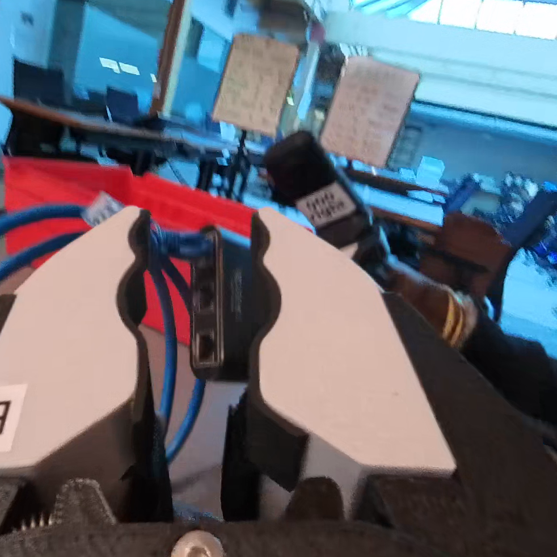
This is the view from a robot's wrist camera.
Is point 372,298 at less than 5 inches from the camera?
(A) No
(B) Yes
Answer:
B
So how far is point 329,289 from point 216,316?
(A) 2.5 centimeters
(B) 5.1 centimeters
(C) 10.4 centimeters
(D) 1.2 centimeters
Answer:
B
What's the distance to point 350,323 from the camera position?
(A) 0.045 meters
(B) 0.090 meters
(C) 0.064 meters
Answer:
B
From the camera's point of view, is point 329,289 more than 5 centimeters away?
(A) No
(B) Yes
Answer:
B
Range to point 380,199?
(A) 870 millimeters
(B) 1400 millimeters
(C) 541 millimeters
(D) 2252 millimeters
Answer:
D
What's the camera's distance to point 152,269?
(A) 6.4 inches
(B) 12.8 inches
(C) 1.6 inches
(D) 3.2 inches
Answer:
A
